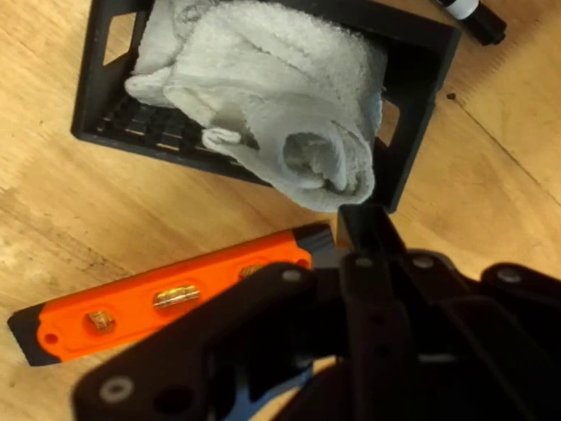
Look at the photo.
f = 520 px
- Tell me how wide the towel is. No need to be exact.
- approximately 6 cm
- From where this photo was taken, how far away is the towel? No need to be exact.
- approximately 20 cm
